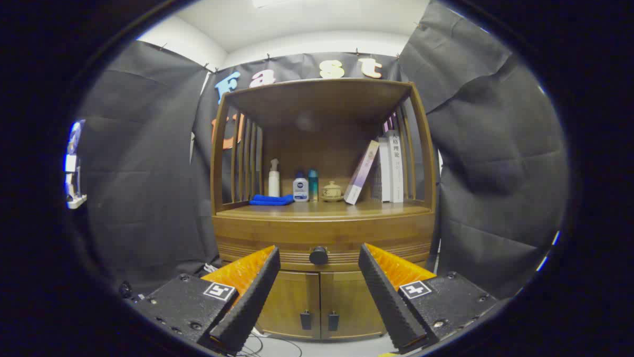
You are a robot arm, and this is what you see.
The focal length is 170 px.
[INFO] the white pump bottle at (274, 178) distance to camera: 67.4 centimeters.
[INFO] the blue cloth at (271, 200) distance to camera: 55.8 centimeters.
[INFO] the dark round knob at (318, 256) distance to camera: 30.6 centimeters.
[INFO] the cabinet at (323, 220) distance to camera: 35.2 centimeters.
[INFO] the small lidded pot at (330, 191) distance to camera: 62.0 centimeters.
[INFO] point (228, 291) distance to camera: 5.8 centimeters.
